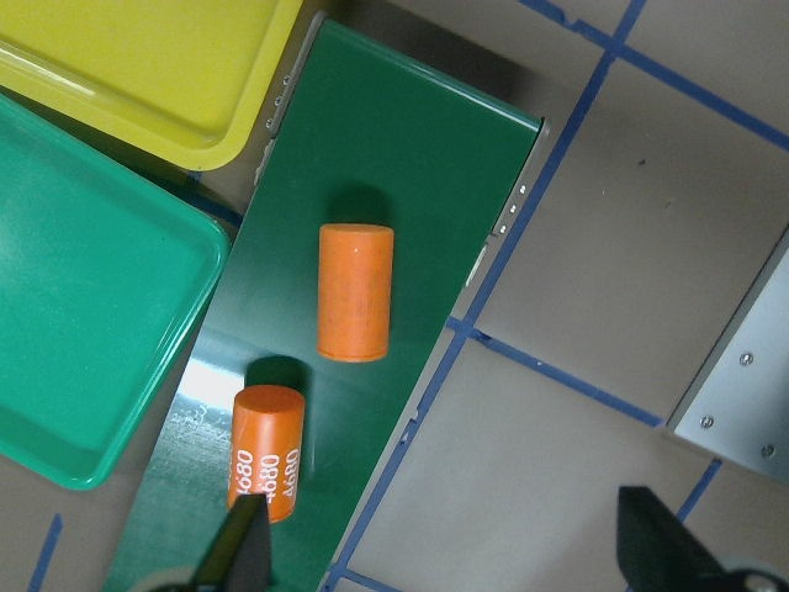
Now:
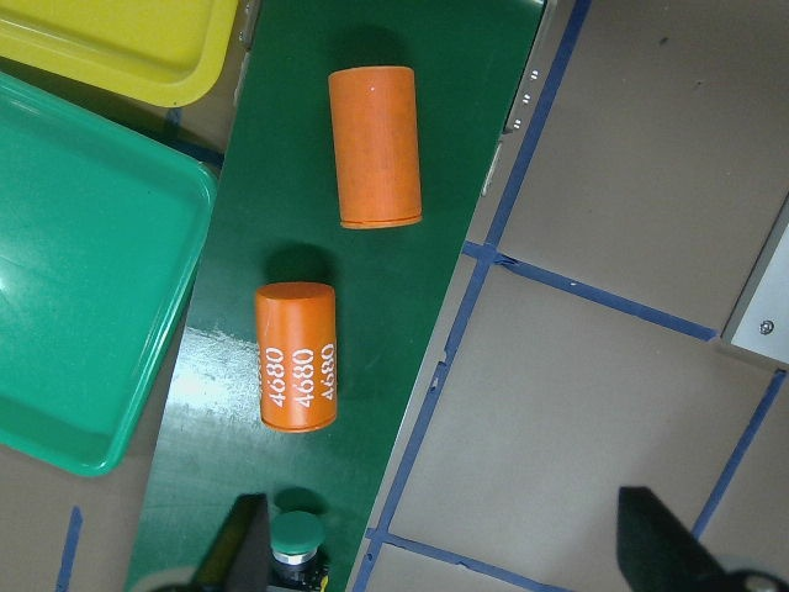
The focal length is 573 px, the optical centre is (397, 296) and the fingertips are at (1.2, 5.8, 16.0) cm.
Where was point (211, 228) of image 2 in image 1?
[220, 289]
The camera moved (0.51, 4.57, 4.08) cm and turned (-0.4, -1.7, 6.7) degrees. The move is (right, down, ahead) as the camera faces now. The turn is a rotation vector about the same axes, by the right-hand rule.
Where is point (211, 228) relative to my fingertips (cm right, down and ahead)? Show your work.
Match in image 1: (220, 289)
Lens distortion: small
Without the rotation = (220, 289) rotated by (0.4, 1.7, -6.7) degrees = (239, 305)
Disparity in y = 305 - 228 = 77 px
Pixels from centre = 305 - 296 = 9 px
Depth = (focal length * move down - pixels from centre * move ahead) / disparity = (573 * 4.57 - 9 * 4.08) / 77 = (2618.61 - 36.72) / 77 = 2581.89 / 77 = 33.5 cm
Right of the camera = (x - centre x) * depth / focal length = (211 - 397) * 33.5 / 573 = -10.9 cm
Down from the camera = (y - centre y) * depth / focal length = (228 - 296) * 33.5 / 573 = -4.0 cm
Offset = (right, down, depth) - fingertips = (-10.9, -4.0, 33.5) - (1.2, 5.8, 16.0) = (-12.1, -9.8, 17.5) cm
Would the fingertips close on that exact spot? no
